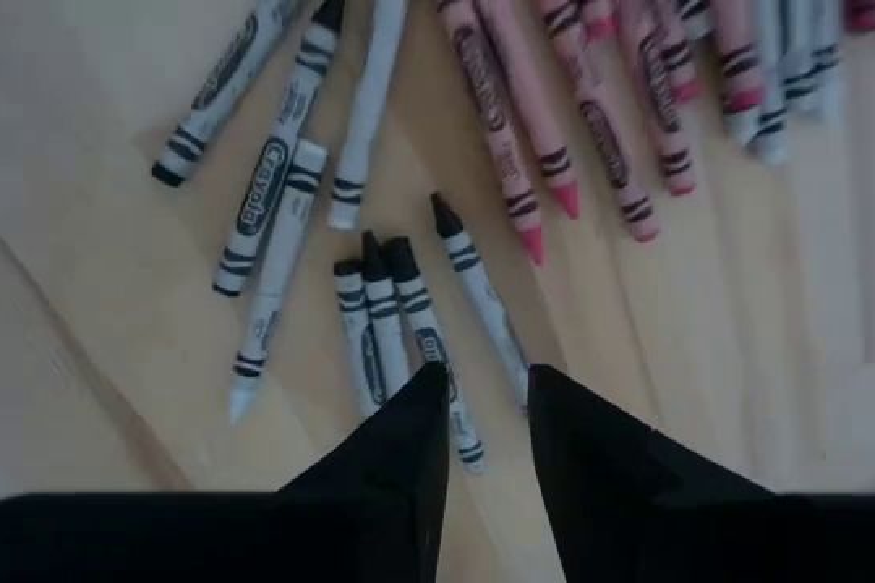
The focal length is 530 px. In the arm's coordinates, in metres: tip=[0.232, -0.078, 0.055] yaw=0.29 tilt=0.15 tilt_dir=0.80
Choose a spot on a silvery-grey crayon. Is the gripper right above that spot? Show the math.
Silvery-grey crayon: pixel (414, 297)
Where the gripper would land: (445, 294)
Gap right in the image: about -0.011 m
Gap up in the image: about 0.002 m
Image right, in the arm's axes = (cos(yaw), sin(yaw)) = (cos(0.29), sin(0.29)) = (0.958, 0.286)
Image up, in the arm's axes = (-sin(yaw), cos(yaw)) = (-0.286, 0.958)
Move = gap right * image right + gap up * image up = -0.011 * (0.958, 0.286) + 0.002 * (-0.286, 0.958) = (-0.011, -0.001) m
New position = tip + move = (0.232, -0.078) + (-0.011, -0.001) = (0.221, -0.079) m
Distance to move = sqrt((-0.011)^2 + (-0.001)^2) = 0.011 m
Lined up (within 0.02 m)? 0.011 < 0.02, so yes
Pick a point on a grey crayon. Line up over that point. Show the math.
Grey crayon: pixel (367, 366)
Where the gripper would land: (445, 294)
Gap right in the image: about -0.026 m
Gap up in the image: about -0.020 m
Image right, in the arm's axes = (cos(yaw), sin(yaw)) = (cos(0.29), sin(0.29)) = (0.958, 0.286)
Image up, in the arm's axes = (-sin(yaw), cos(yaw)) = (-0.286, 0.958)
Move = gap right * image right + gap up * image up = -0.026 * (0.958, 0.286) + (-0.020) * (-0.286, 0.958) = (-0.019, -0.027) m
New position = tip + move = (0.232, -0.078) + (-0.019, -0.027) = (0.213, -0.105) m
Distance to move = sqrt((-0.019)^2 + (-0.027)^2) = 0.033 m
Lined up already (within 0.02 m)? 0.033 >= 0.02, so no
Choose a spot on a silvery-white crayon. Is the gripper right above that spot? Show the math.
Silvery-white crayon: pixel (248, 51)
Where the gripper would land: (445, 294)
Gap right in the image: about -0.054 m
Gap up in the image: about 0.071 m
Image right, in the arm's axes = (cos(yaw), sin(yaw)) = (cos(0.29), sin(0.29)) = (0.958, 0.286)
Image up, in the arm's axes = (-sin(yaw), cos(yaw)) = (-0.286, 0.958)
Move = gap right * image right + gap up * image up = -0.054 * (0.958, 0.286) + 0.071 * (-0.286, 0.958) = (-0.072, 0.053) m
New position = tip + move = (0.232, -0.078) + (-0.072, 0.053) = (0.160, -0.025) m
Distance to move = sqrt((-0.072)^2 + 0.053^2) = 0.089 m
Lined up (within 0.02 m)? 0.089 >= 0.02, so no
